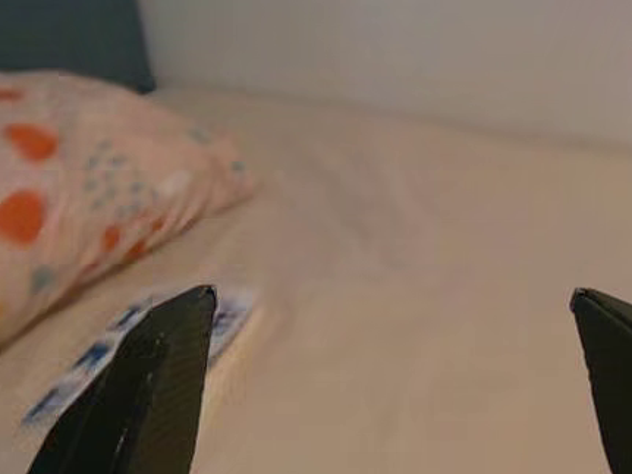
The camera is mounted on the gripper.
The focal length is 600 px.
Can you tell me which is farther away, the point at (5, 201) or the point at (380, 261)?
Options: the point at (5, 201) | the point at (380, 261)
-> the point at (380, 261)
I'm wondering how far the point at (65, 448) is from the point at (5, 201).
Options: 54.8 centimetres | 33.5 centimetres
-> 54.8 centimetres
Give me the depth of the point at (47, 188).
Options: 102.2 centimetres | 308.3 centimetres | 58.9 centimetres | 177.5 centimetres
-> 58.9 centimetres
which one closer to camera, the point at (65, 448) or the point at (279, 178)?
Options: the point at (279, 178) | the point at (65, 448)
-> the point at (65, 448)
What is the distance between the camera and the point at (137, 148)?
Options: 34.1 centimetres | 69.8 centimetres
-> 69.8 centimetres
